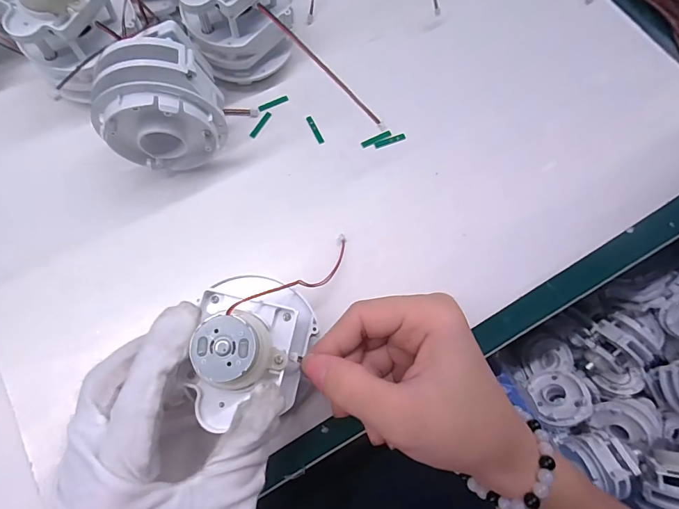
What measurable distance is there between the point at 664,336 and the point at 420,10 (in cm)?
57.9

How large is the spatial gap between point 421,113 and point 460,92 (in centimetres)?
3.0

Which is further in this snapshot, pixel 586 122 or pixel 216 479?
pixel 586 122

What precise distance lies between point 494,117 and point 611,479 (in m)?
0.448

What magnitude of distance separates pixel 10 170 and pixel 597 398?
2.340 feet

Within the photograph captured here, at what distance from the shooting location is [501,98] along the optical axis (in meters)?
0.266

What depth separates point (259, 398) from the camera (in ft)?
0.471

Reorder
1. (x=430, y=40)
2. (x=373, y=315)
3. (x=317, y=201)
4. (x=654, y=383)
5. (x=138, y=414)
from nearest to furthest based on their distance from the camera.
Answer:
(x=138, y=414)
(x=373, y=315)
(x=317, y=201)
(x=430, y=40)
(x=654, y=383)

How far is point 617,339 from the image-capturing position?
53.8 cm

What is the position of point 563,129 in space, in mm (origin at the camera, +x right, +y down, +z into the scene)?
(143, -81, 262)

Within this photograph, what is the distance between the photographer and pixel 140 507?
0.436 ft

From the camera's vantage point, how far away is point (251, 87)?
10.48 inches

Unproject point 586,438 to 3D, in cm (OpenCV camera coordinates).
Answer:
(30.0, 22.5, 50.0)

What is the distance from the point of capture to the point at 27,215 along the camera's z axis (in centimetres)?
22.9

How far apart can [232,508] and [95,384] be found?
0.074 metres

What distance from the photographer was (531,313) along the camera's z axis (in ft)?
0.784

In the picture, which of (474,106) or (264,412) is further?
(474,106)

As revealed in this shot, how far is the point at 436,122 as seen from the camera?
0.867 ft

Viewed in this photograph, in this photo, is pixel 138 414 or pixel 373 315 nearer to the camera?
pixel 138 414

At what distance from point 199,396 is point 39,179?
195 millimetres

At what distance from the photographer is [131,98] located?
0.186 meters

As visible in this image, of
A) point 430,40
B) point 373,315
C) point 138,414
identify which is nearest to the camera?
point 138,414

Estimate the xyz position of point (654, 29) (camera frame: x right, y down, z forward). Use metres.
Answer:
(0.226, -0.163, 0.299)
